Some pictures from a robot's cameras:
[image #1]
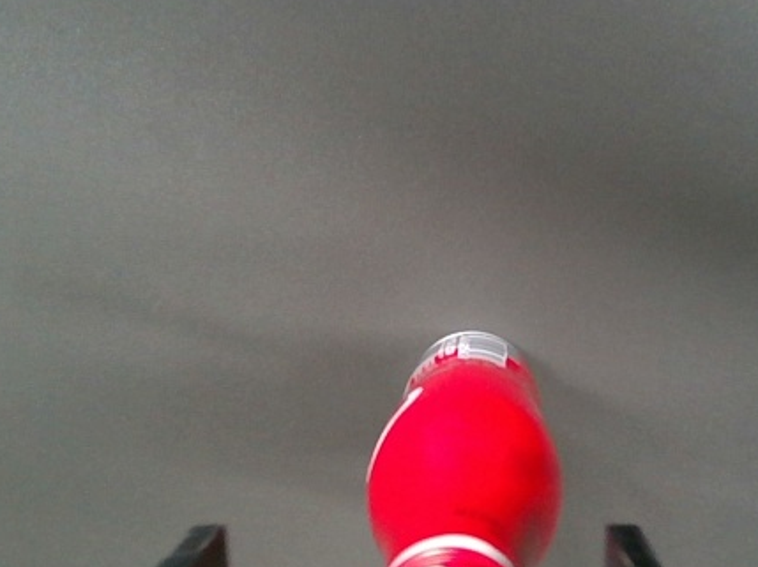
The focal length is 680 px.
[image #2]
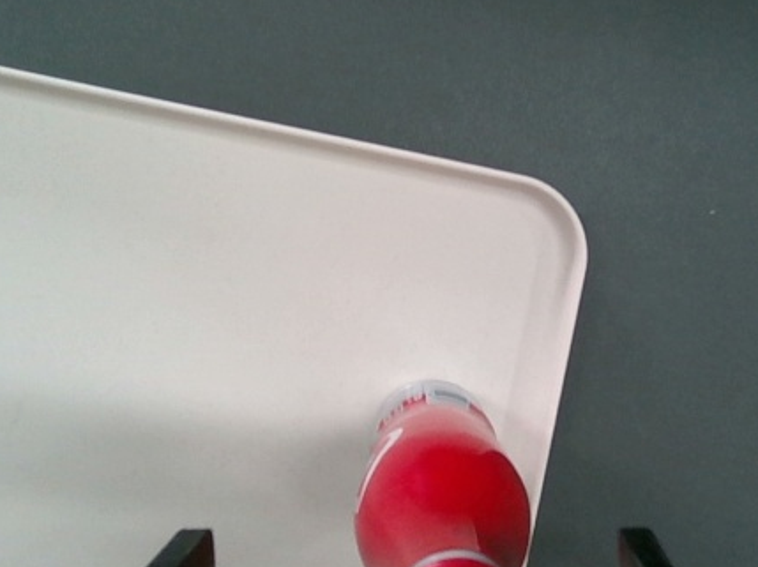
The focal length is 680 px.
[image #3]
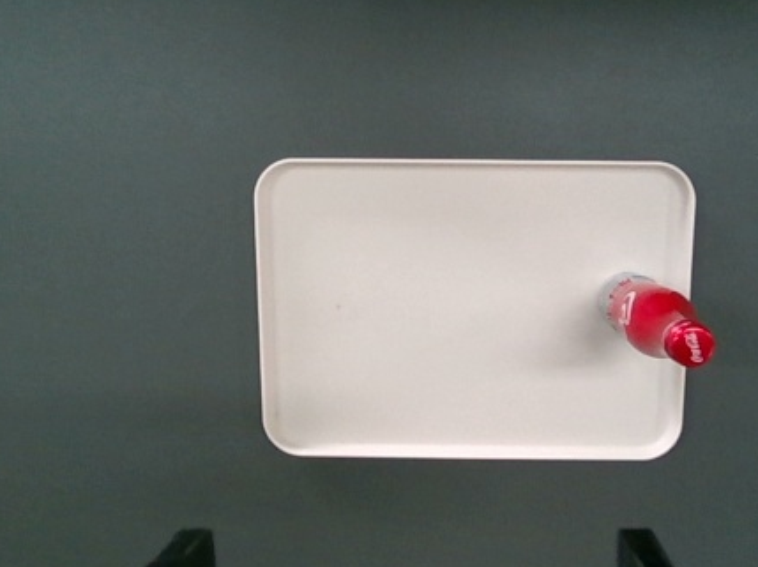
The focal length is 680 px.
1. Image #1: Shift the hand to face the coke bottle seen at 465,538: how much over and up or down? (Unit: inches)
right 0.5 inches; up 0.5 inches
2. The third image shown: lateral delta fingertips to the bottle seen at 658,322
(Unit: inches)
right 5.7 inches
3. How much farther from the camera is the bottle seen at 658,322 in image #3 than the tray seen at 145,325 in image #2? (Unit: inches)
6.3 inches
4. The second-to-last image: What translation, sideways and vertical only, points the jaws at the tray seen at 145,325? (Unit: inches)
left 4.8 inches; up 1.1 inches
